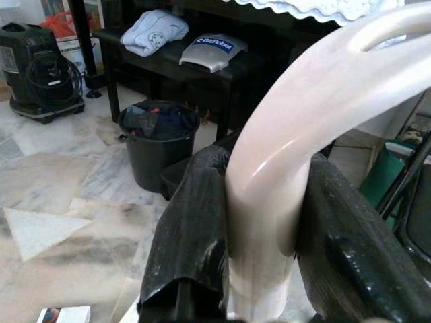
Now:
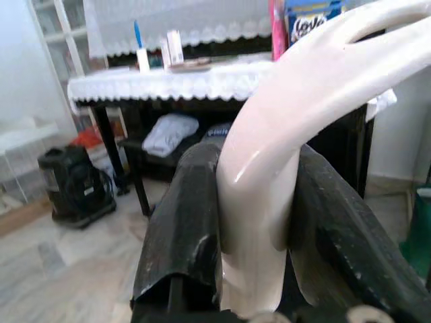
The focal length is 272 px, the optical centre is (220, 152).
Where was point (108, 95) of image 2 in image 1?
out of view
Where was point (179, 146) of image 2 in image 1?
[163, 48]
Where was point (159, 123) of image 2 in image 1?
[143, 18]
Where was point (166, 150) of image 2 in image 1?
[148, 49]
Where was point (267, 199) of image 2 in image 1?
moved
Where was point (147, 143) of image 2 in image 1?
[127, 37]
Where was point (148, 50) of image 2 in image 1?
out of view
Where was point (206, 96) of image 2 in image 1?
out of view
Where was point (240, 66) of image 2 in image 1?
out of view
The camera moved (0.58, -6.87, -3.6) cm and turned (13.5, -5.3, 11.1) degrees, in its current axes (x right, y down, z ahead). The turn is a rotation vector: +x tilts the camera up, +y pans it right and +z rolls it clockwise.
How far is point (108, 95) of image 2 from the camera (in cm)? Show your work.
Match in image 1: out of view, so can't triangulate
Estimated depth ≈ 128.6 cm
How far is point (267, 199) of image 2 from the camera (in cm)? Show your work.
Match in image 1: it moved, so can't triangulate
Estimated depth ≈ 6.3 cm
